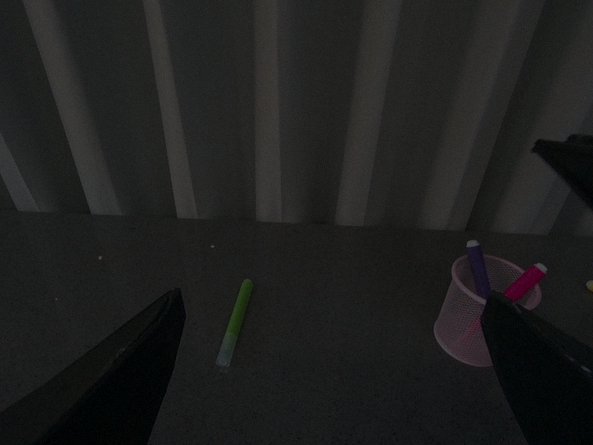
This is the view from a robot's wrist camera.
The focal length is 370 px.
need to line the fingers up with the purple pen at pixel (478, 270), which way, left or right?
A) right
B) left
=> A
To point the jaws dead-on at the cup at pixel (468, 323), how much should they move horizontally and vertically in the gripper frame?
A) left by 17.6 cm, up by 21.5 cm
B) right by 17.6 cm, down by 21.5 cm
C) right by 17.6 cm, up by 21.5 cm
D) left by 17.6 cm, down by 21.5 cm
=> B
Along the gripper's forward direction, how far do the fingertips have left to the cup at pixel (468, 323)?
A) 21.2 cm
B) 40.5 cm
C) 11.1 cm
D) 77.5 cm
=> A
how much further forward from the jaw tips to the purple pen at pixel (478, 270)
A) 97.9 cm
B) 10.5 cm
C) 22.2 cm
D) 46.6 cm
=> C
